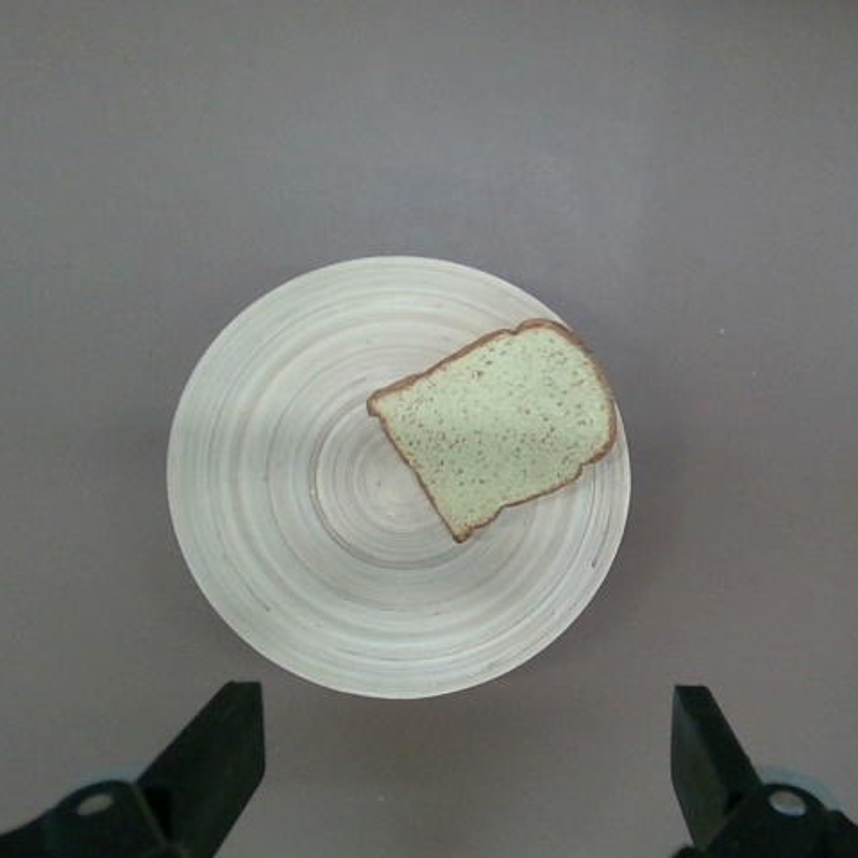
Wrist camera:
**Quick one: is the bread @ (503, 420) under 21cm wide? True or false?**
True

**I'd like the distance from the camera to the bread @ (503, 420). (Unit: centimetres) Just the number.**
44.8

